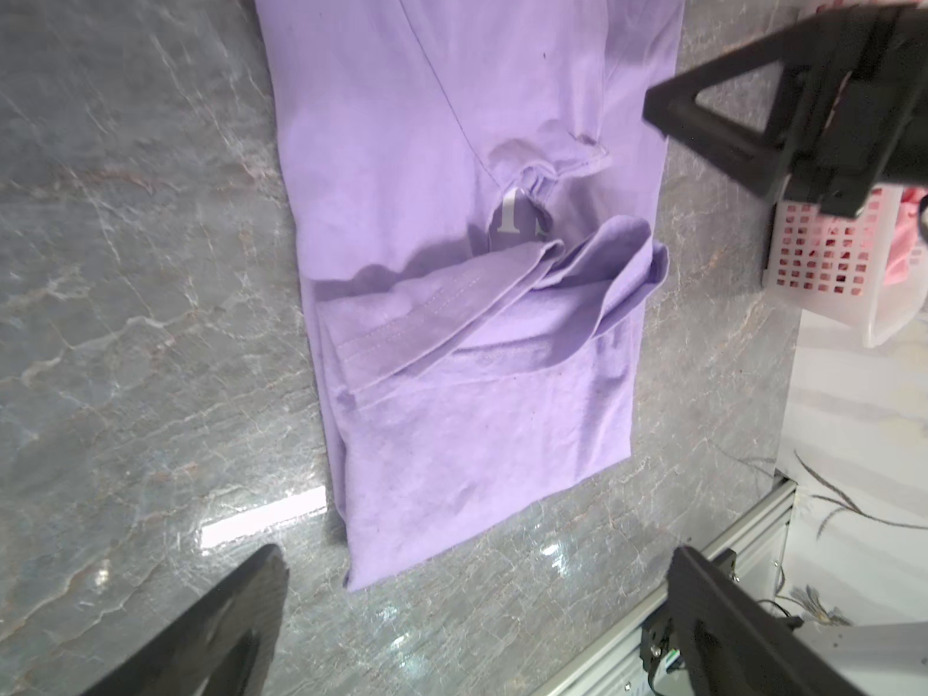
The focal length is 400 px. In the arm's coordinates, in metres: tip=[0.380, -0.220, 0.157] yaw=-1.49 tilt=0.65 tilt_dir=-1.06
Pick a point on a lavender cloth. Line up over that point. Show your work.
Lavender cloth: pixel (445, 101)
Going straight down, the gripper lands at: (318, 397)
Offset right in the image ≈ 0.075 m
Offset up in the image ≈ 0.143 m
Image right, in the arm's axes = (cos(yaw), sin(yaw)) = (cos(-1.49), sin(-1.49)) = (0.081, -0.997)
Image up, in the arm's axes = (-sin(yaw), cos(yaw)) = (0.997, 0.081)
Move = offset right × image right + offset up × image up = 0.075 × (0.081, -0.997) + 0.143 × (0.997, 0.081) = (0.149, -0.063) m
New position = tip + move = (0.380, -0.220) + (0.149, -0.063) = (0.529, -0.283) m
Distance to move = √(0.149² + (-0.063)²) = 0.162 m
Lined up to begin with (within 0.02 m)? 0.162 ≥ 0.02, so no
